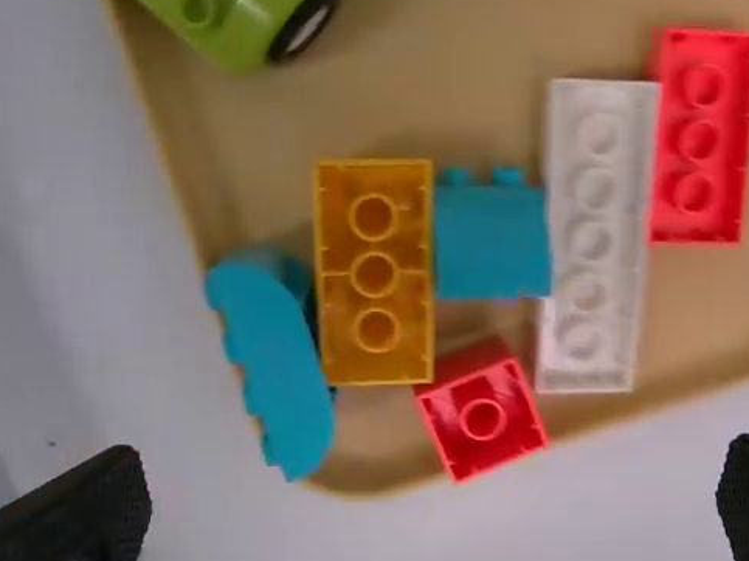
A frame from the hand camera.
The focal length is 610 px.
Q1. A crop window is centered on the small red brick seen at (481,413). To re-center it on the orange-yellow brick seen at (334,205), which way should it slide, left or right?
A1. left

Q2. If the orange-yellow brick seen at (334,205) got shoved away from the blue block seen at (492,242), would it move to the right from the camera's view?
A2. no

